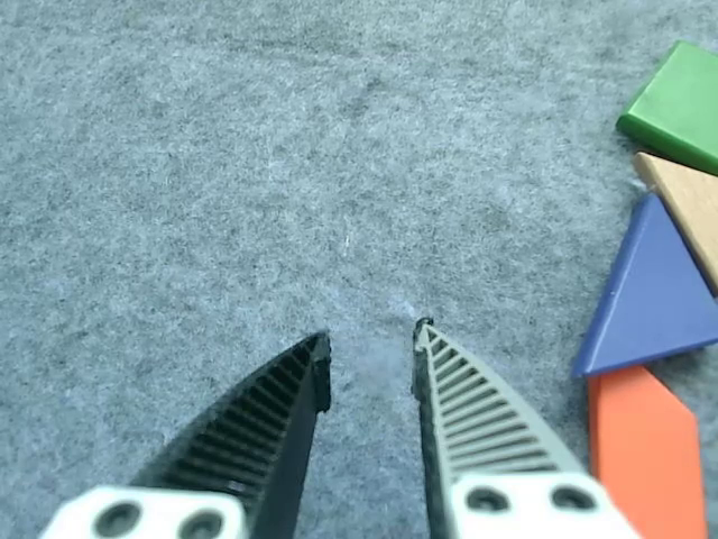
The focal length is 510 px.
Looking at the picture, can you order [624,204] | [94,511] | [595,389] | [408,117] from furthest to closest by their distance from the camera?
[408,117] > [624,204] > [595,389] > [94,511]

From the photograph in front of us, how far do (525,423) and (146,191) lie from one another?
0.164m

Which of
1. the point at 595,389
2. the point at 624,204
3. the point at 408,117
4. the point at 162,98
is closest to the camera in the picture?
the point at 595,389

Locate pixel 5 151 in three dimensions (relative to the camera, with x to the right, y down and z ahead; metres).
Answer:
(-0.151, -0.052, 0.217)

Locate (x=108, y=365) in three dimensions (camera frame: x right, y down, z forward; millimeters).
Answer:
(-85, 32, 172)

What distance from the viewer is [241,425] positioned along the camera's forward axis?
0.097 metres

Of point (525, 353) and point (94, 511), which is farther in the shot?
point (525, 353)

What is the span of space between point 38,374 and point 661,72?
230 mm

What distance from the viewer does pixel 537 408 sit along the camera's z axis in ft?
0.490

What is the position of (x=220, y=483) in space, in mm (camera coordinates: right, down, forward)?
(-23, 35, 83)

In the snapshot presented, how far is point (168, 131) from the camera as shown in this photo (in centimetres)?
20.3

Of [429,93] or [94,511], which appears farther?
[429,93]

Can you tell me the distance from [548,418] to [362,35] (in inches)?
6.03

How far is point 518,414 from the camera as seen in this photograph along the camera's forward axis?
9.5 cm

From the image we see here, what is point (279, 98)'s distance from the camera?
198 mm

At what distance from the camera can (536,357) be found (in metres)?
0.153

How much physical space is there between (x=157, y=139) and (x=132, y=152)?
1.1cm

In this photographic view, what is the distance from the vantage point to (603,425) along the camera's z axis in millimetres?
135

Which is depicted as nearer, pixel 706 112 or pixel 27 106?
pixel 706 112

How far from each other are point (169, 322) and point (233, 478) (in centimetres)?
10.3

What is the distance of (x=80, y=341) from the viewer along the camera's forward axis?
17.7cm

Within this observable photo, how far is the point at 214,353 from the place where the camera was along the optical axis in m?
0.169

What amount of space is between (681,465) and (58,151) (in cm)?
24.3
